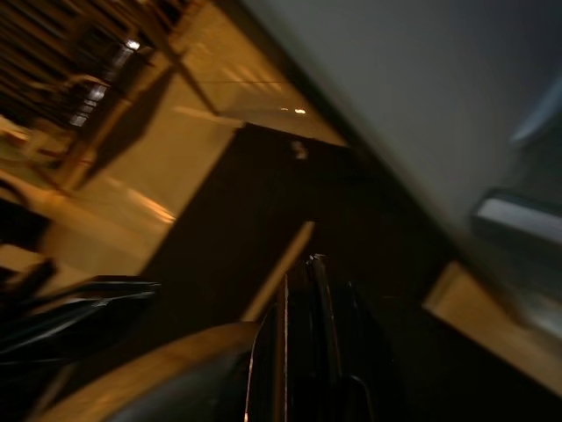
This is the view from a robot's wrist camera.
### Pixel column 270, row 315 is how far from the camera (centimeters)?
About 8.9 cm from the camera.

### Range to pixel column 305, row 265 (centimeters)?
10.1 cm from the camera.

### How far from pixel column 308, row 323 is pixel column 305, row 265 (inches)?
About 0.9 in, straight-line.

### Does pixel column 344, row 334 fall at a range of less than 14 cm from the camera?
yes

